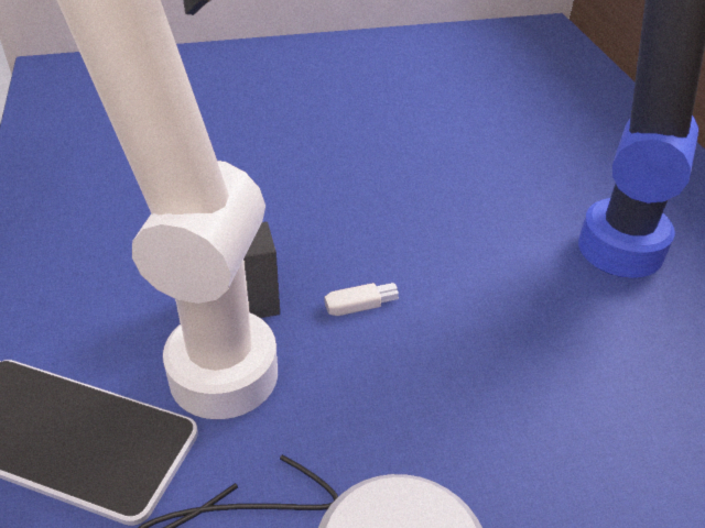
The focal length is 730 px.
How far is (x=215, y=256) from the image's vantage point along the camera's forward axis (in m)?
0.380

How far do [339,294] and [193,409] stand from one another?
0.141m

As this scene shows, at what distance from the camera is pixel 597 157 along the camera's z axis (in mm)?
713

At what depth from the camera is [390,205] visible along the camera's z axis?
0.650 meters

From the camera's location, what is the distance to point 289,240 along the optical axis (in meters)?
0.611

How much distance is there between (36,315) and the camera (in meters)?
0.542

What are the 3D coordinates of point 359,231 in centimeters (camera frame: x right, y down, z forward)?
(0.6, -2.8, 62.2)

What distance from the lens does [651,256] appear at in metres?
0.567

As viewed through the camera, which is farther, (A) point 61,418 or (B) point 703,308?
(B) point 703,308

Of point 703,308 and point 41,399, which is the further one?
point 703,308

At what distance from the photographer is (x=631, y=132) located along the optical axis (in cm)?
52.9

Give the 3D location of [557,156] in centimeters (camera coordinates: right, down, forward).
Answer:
(20.2, -10.5, 71.3)

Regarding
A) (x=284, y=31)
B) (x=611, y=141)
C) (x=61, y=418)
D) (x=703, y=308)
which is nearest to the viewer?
(x=61, y=418)

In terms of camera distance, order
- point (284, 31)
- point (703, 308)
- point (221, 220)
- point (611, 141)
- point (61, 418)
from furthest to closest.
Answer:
point (284, 31) → point (611, 141) → point (703, 308) → point (61, 418) → point (221, 220)

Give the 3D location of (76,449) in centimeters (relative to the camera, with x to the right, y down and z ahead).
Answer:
(-17.0, 11.5, 44.8)

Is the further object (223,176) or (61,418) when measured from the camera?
(61,418)

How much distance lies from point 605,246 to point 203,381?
32.7 centimetres

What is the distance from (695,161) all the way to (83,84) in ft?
2.117

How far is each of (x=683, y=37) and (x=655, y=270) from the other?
0.193 meters

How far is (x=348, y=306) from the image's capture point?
54.2cm

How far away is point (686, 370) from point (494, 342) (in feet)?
0.446

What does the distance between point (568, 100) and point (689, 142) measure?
0.291 meters

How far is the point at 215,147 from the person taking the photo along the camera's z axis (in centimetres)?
71.1
